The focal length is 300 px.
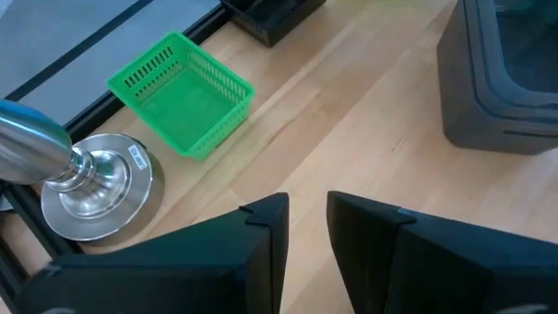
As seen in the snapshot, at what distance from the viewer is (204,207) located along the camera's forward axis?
0.33 m

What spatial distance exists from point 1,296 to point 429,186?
456mm

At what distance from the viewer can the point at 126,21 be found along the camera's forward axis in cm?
149.5

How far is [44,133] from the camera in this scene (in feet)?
0.74

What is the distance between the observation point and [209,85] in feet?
1.29

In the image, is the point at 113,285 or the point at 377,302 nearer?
the point at 113,285

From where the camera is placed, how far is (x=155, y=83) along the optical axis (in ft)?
1.27

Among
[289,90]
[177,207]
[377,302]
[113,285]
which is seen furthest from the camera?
[289,90]

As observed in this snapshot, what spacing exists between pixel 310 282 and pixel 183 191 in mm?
171

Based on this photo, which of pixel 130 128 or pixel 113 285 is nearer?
pixel 113 285

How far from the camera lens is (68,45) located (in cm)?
148.3

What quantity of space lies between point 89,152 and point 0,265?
0.14m

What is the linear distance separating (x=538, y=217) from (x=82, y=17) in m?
1.98

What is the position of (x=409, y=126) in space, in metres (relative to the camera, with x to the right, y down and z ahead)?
(0.166, -0.039, 0.379)

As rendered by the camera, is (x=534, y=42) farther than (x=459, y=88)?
Yes

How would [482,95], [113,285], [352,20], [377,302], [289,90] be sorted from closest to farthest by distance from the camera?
1. [113,285]
2. [377,302]
3. [482,95]
4. [289,90]
5. [352,20]

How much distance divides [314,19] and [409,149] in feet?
0.81

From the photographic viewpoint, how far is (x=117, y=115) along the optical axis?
38.0cm

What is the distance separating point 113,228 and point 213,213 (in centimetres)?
9.9

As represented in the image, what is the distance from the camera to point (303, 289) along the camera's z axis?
0.978 ft

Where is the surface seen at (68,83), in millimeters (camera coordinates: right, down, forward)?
(-947, -332, 1324)

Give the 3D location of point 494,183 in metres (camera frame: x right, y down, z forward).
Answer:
(0.254, 0.032, 0.350)

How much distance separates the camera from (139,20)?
1490 millimetres
